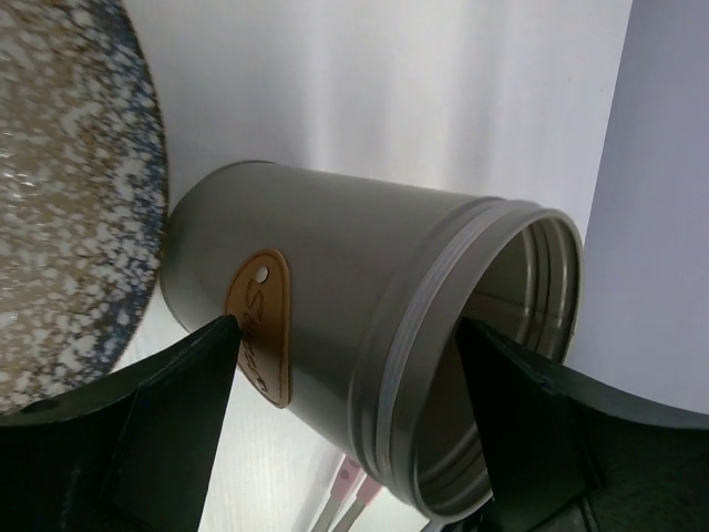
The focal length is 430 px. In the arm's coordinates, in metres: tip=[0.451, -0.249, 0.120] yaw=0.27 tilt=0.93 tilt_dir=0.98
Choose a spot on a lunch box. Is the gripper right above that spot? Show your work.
Lunch box: at (331, 277)
Going straight down, the gripper lands at: (204, 261)
Error right in the image ≈ -0.015 m (measured in the arm's xy plane; from this camera angle, the point appears right of the landing spot)
Error up in the image ≈ 0.023 m (measured in the arm's xy plane; from this camera angle, the point appears below the landing spot)
Image right, in the arm's axes = (cos(yaw), sin(yaw)) = (cos(0.27), sin(0.27)) = (0.964, 0.267)
Image up, in the arm's axes = (-sin(yaw), cos(yaw)) = (-0.267, 0.964)
Move = error right × image right + error up × image up = -0.015 × (0.964, 0.267) + 0.023 × (-0.267, 0.964) = (-0.021, 0.018) m
Target = tip + move = (0.451, -0.249) + (-0.021, 0.018) = (0.430, -0.231) m
Distance to move = √((-0.021)² + 0.018²) = 0.028 m
Lined up (within 0.02 m)? 0.028 ≥ 0.02, so no
